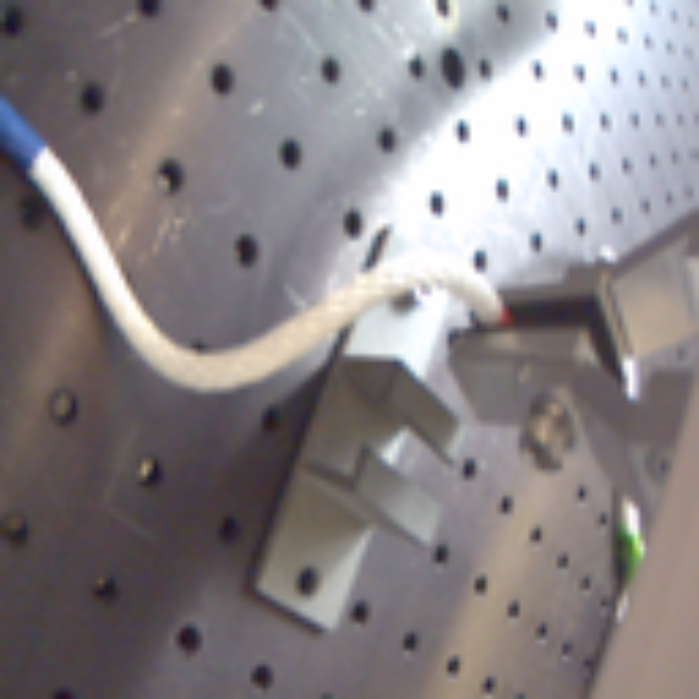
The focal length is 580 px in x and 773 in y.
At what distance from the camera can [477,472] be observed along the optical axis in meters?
0.202

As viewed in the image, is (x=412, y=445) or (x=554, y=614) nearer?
(x=412, y=445)

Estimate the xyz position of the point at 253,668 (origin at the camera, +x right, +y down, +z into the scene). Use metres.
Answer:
(-0.028, 0.067, 0.151)

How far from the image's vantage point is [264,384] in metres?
0.152

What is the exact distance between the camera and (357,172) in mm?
168

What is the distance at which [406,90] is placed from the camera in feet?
0.587

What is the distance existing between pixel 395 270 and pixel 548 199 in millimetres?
127

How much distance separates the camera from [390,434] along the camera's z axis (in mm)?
171

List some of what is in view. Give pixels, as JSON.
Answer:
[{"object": "cable", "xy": [253, 357]}]

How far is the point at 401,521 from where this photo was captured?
143 millimetres

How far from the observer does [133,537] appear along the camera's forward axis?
0.131m

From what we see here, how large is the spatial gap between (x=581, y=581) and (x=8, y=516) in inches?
9.28

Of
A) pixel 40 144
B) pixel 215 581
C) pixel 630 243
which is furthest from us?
pixel 630 243

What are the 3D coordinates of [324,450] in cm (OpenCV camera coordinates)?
(-0.8, 2.0, 15.8)

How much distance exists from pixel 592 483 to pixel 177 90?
0.708 feet

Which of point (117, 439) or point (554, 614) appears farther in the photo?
point (554, 614)

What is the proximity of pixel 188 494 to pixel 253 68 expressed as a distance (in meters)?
0.087

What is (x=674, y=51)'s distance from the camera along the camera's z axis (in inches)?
12.29
